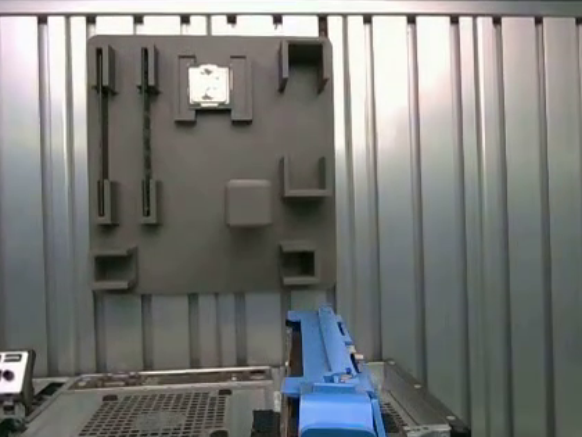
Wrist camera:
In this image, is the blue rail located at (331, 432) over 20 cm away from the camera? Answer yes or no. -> no
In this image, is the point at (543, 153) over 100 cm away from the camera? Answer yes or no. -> no
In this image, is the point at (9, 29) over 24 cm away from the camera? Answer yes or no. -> yes
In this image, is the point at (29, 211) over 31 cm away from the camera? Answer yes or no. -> yes
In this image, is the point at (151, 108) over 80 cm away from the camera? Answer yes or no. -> no
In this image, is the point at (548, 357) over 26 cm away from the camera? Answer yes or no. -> yes
